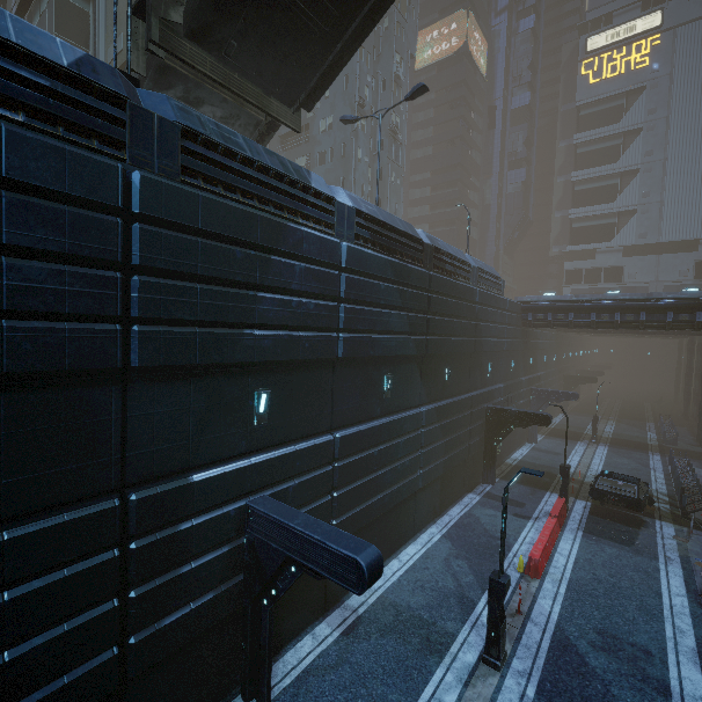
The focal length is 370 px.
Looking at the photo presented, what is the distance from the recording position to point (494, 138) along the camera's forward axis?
200 ft

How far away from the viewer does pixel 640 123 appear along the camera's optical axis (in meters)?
55.4

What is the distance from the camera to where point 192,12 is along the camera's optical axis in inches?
402

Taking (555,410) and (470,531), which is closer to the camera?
(470,531)

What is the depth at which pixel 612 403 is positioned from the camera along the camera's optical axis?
56.0m

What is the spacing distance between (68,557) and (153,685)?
3.83 meters

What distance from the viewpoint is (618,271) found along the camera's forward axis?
57.5 m

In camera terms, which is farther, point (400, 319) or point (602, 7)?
point (602, 7)

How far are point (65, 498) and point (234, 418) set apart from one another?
11.2ft

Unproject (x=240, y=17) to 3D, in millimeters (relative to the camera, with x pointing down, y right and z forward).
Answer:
(-9616, -3187, 10695)

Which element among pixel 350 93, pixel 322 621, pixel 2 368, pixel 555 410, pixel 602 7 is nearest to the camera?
pixel 2 368

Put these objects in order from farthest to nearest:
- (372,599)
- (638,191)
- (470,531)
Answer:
(638,191) → (470,531) → (372,599)

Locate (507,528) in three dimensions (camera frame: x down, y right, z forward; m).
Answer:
(8.57, 7.58, 17.89)

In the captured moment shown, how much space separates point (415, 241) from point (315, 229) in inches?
247

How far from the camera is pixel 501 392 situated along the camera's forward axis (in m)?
25.6

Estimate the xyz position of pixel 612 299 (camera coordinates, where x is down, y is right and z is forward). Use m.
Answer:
(-3.53, 17.90, 25.42)

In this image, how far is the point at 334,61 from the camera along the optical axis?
12741 mm

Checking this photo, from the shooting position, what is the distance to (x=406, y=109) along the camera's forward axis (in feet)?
141

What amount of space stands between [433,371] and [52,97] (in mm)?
15215

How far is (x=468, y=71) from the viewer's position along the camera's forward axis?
55.2 m

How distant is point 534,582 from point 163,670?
41.5ft

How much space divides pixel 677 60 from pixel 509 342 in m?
59.9

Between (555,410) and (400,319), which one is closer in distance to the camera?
(400,319)
